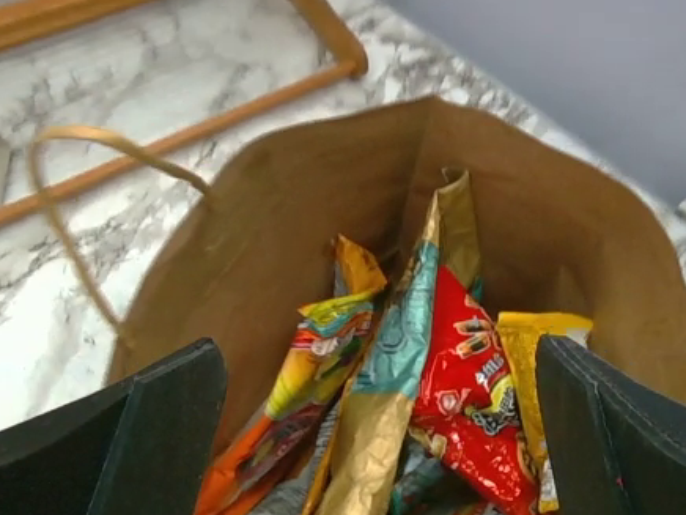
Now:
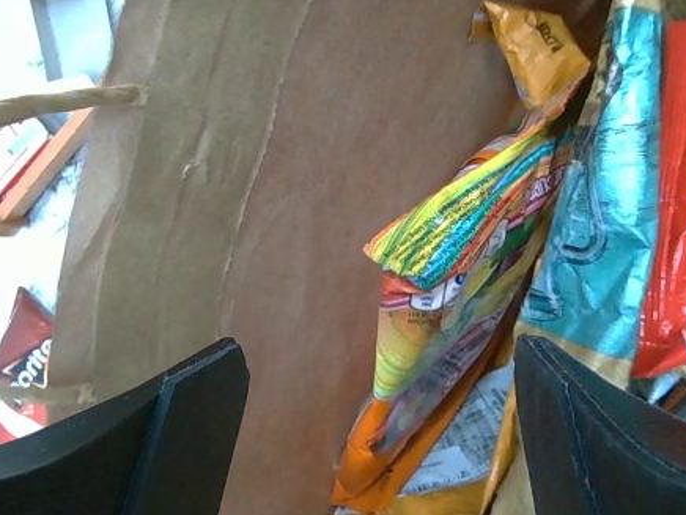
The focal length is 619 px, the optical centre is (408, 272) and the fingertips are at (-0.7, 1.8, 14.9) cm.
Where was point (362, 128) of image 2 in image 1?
[267, 275]
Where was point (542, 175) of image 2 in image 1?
[368, 319]
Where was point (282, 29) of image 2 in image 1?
[264, 203]
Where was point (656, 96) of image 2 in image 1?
[435, 282]
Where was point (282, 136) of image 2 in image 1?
[242, 257]
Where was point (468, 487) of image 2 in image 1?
out of view
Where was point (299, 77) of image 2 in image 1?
[259, 231]
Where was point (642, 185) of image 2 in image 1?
[426, 317]
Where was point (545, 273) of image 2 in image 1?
[369, 361]
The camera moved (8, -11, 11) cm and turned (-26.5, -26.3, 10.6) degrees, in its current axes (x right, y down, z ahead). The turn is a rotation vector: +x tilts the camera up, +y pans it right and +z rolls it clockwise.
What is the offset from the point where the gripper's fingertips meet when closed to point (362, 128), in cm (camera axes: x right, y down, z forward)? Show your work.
Same point in image 1: (267, 275)
Lens distortion: small
Corrected for the turn = (267, 275) rotated by (26.5, 26.3, -10.6) degrees = (534, -35)
Shift in x = 534 - 362 = 172 px
Pixels from centre = 534 - 408 = 126 px
Depth = (focal length × move right - pixels from centre × move ahead) / shift = (619 × 8 - 126 × 11) / 172 = (4952 - 1386) / 172 = 3566 / 172 = 20.7 cm
Right of the camera = (x - centre x) × depth / focal length = (362 - 408) × 20.7 / 619 = -1.5 cm
Down from the camera = (y - centre y) × depth / focal length = (128 - 272) × 20.7 / 619 = -4.8 cm
From the fingertips = (right, down, depth) - fingertips = (-1.5, -4.8, 20.7) - (-0.7, 1.8, 14.9) = (-0.8, -6.6, 5.8) cm
Is that point where the fingertips would close? no
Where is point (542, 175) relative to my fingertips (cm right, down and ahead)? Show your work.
Same point in image 1: (368, 319)
Lens distortion: small
Corrected for the turn = (368, 319) rotated by (26.5, 26.3, -10.6) degrees = (659, -16)
Shift in y = -16 - 175 = -191 px
Pixels from centre = -16 - 272 = -288 px
Depth = (focal length × move down - pixels from centre × move ahead) / shift = (619 × (-11) - (-288) × 11) / (-191) = (-6809 - (-3168)) / (-191) = -3641 / (-191) = 19.1 cm
Right of the camera = (x - centre x) × depth / focal length = (542 - 408) × 19.1 / 619 = 4.1 cm
Down from the camera = (y - centre y) × depth / focal length = (175 - 272) × 19.1 / 619 = -3.0 cm
From the fingertips = (right, down, depth) - fingertips = (4.1, -3.0, 19.1) - (-0.7, 1.8, 14.9) = (4.8, -4.8, 4.2) cm
Is that point where the fingertips would close? no
